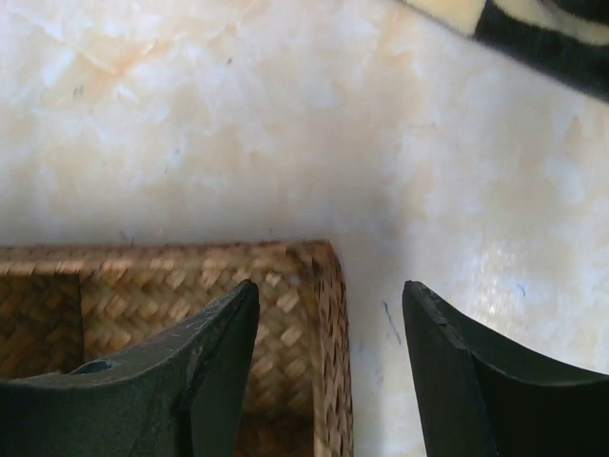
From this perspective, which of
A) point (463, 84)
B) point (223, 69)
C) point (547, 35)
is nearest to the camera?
point (547, 35)

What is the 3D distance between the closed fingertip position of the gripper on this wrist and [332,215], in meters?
0.069

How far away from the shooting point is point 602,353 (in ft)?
0.614

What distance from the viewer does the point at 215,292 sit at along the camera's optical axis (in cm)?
22.6

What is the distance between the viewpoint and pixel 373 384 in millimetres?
211

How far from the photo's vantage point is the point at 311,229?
21.4cm

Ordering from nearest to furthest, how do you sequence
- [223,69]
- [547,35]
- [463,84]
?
[547,35] → [463,84] → [223,69]

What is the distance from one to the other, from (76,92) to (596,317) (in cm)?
29.6

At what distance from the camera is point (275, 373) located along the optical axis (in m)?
0.221

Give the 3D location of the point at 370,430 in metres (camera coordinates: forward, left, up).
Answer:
(0.213, -0.035, -0.106)

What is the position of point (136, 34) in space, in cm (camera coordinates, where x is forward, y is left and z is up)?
(22.8, 8.9, 10.4)

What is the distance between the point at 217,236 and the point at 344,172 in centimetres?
7.6

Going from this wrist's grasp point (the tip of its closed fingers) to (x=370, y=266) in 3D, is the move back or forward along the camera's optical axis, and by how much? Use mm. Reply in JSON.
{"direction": "forward", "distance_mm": 60}

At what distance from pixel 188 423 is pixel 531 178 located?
0.182 m

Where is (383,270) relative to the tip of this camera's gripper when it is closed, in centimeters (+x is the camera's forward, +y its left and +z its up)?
(5.9, -3.1, 0.0)

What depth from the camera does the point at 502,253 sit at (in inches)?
7.67

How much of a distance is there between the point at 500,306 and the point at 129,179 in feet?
0.676

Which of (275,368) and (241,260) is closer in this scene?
(241,260)

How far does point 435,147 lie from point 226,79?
0.113 m

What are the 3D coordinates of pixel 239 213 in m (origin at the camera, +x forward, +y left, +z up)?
(0.221, 0.034, 0.008)

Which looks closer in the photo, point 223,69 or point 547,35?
point 547,35

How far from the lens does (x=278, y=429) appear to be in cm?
22.1

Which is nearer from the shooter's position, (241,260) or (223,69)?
(241,260)

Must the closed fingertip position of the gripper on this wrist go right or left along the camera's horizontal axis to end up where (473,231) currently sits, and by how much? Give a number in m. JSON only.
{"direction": "right", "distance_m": 0.074}

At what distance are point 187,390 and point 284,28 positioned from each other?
0.187 meters

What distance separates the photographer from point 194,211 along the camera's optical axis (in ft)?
0.742

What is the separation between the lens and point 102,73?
0.233 meters
